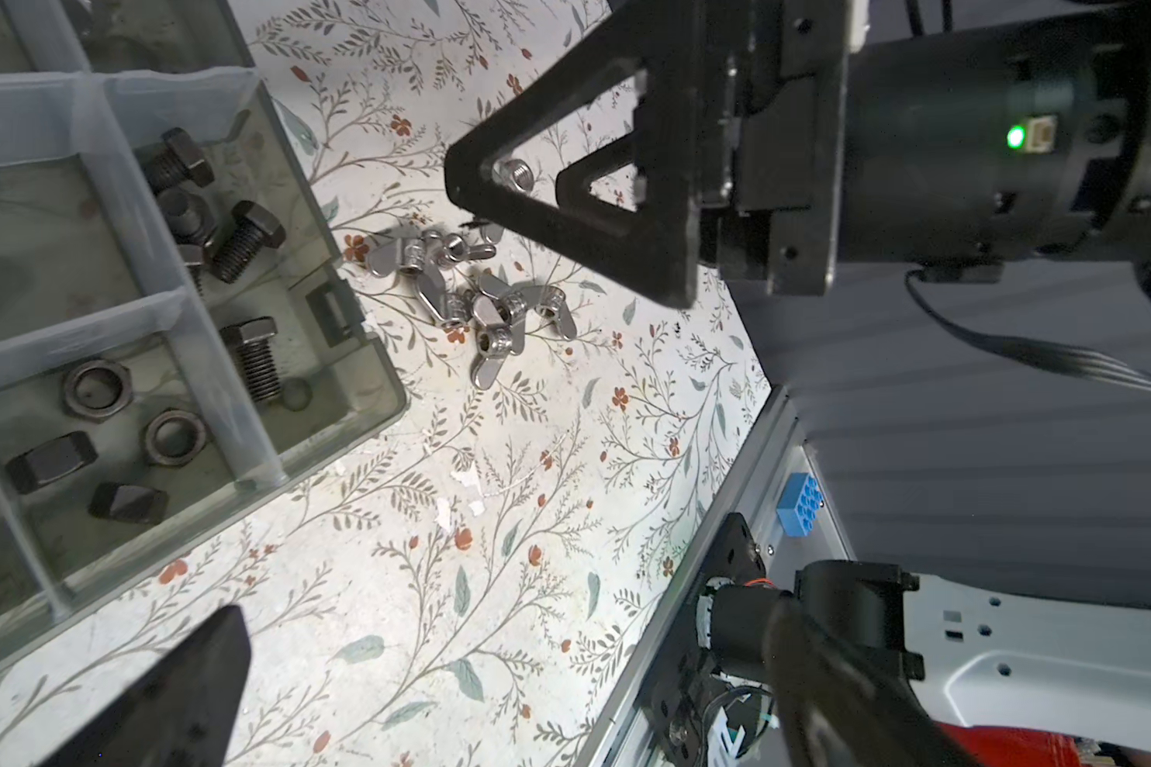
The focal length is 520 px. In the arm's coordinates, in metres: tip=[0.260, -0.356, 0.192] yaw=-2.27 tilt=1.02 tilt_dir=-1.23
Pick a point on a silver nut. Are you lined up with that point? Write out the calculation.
Silver nut: pixel (95, 385)
Where the gripper would land if lowered straight down: (233, 586)
Error right in the picture ≈ -0.063 m
Error up in the picture ≈ 0.070 m
Picture right, in the arm's axes = (cos(yaw), sin(yaw)) = (cos(-2.27), sin(-2.27)) = (-0.644, -0.765)
Picture up, in the arm's axes = (-sin(yaw), cos(yaw)) = (0.765, -0.644)
Move = error right · picture right + error up · picture up = -0.063 · (-0.644, -0.765) + 0.070 · (0.765, -0.644) = (0.094, 0.003) m
New position = tip + move = (0.260, -0.356) + (0.094, 0.003) = (0.354, -0.353) m
Distance to move = √(0.094² + 0.003²) = 0.094 m
Lined up (within 0.02 m)? 0.094 ≥ 0.02, so no
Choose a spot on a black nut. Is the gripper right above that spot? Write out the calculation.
Black nut: pixel (69, 453)
Where the gripper would land if lowered straight down: (233, 586)
Error right in the picture ≈ -0.065 m
Error up in the picture ≈ 0.043 m
Picture right, in the arm's axes = (cos(yaw), sin(yaw)) = (cos(-2.27), sin(-2.27)) = (-0.644, -0.765)
Picture up, in the arm's axes = (-sin(yaw), cos(yaw)) = (0.765, -0.644)
Move = error right · picture right + error up · picture up = -0.065 · (-0.644, -0.765) + 0.043 · (0.765, -0.644) = (0.075, 0.022) m
New position = tip + move = (0.260, -0.356) + (0.075, 0.022) = (0.335, -0.334) m
Distance to move = √(0.075² + 0.022²) = 0.078 m
Lined up (within 0.02 m)? 0.078 ≥ 0.02, so no
